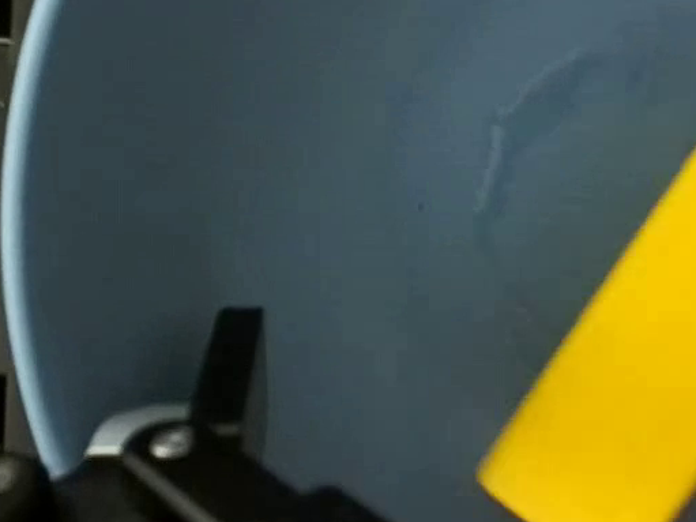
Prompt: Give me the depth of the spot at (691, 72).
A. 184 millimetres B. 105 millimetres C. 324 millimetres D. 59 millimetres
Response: A

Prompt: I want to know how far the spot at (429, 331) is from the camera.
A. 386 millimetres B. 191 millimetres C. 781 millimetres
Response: B

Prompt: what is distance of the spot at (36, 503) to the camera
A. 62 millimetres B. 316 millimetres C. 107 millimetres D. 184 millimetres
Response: C

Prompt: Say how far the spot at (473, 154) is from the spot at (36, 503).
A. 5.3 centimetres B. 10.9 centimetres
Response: B

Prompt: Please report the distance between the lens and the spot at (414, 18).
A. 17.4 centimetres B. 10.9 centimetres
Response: A

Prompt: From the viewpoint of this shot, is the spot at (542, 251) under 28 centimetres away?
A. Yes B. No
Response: A

